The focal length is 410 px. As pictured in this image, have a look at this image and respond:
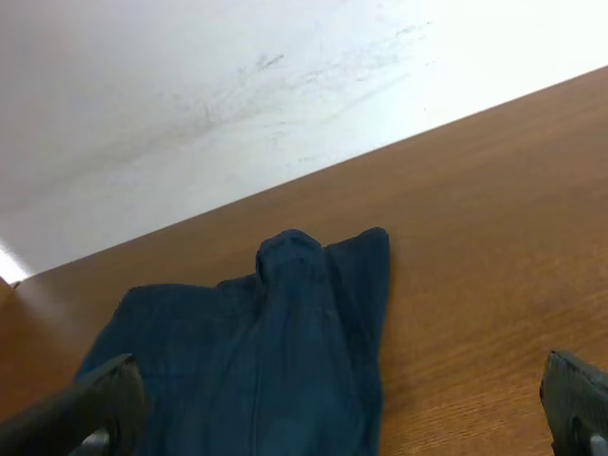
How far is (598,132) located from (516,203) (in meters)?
0.15

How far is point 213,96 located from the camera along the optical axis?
0.58 metres

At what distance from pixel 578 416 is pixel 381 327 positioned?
0.25 m

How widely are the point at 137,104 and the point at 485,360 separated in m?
0.53

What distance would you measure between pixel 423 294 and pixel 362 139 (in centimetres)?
33.0

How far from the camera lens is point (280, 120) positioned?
596 mm

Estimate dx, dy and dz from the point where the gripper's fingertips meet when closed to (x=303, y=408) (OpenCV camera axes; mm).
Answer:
(-9, 66, 133)

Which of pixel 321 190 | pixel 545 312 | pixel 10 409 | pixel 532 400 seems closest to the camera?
pixel 532 400

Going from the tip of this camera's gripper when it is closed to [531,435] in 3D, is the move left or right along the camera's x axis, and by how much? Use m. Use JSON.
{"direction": "right", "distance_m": 0.121}

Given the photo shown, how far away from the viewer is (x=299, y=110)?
58.8 centimetres

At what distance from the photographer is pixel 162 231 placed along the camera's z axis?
2.188 feet

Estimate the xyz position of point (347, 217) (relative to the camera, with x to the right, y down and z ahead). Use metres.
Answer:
(0.053, -0.013, 0.491)

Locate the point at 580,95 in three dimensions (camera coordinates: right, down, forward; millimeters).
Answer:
(372, -179, 515)

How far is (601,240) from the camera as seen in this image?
0.31 metres

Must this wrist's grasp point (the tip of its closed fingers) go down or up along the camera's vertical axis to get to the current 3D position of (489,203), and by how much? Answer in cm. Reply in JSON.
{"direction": "up", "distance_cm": 6.0}

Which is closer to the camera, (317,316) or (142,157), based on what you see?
(317,316)

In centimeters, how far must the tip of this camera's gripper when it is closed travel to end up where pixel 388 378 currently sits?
21.5

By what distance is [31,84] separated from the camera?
566mm

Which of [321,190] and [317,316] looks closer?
[317,316]

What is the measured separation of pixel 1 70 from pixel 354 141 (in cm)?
46.4

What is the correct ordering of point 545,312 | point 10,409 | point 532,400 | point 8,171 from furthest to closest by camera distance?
point 8,171 > point 10,409 > point 545,312 > point 532,400

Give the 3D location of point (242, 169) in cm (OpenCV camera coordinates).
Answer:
(-9.0, -8.9, 63.1)

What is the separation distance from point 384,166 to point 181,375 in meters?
0.37

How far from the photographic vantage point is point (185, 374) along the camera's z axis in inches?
12.42

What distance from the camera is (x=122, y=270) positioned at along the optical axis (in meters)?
0.60

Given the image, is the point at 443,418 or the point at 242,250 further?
the point at 242,250

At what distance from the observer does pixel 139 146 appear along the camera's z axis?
0.61 m
